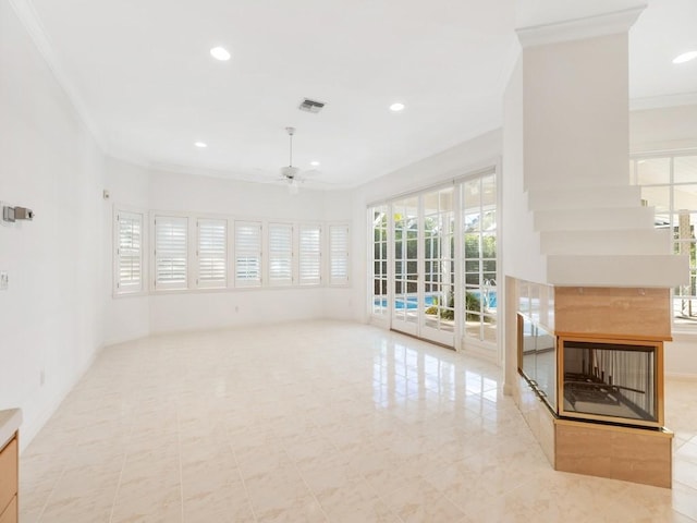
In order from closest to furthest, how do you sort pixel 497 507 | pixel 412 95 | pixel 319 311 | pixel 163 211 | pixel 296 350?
pixel 497 507 < pixel 412 95 < pixel 296 350 < pixel 163 211 < pixel 319 311

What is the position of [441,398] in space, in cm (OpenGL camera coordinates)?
(90, -132, -337)

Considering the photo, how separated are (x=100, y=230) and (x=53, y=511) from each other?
13.2 ft

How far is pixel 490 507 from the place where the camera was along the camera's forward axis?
1.90 meters

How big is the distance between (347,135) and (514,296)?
9.84ft

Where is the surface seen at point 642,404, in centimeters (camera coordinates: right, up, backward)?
(185, -90, -219)

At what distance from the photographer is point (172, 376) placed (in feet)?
13.2

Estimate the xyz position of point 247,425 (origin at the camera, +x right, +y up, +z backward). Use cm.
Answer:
(-83, -134, -285)

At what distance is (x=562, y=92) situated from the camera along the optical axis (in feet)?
8.49

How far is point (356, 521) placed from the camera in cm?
180

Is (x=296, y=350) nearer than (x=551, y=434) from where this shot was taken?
No

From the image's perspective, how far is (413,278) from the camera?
236 inches

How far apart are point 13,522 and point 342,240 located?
265 inches

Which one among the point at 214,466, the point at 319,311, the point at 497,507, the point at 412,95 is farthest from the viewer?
the point at 319,311

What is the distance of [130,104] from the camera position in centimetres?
383

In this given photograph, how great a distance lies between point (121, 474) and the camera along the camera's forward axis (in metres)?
2.19

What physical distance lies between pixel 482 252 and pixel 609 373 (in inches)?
99.0

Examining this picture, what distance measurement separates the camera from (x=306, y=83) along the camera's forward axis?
339cm

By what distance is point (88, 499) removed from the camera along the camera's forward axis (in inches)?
77.2

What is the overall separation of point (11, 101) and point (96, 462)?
247cm

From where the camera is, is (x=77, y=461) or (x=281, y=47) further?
(x=281, y=47)

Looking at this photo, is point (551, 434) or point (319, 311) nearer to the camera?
point (551, 434)

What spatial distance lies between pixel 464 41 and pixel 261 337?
5077 millimetres
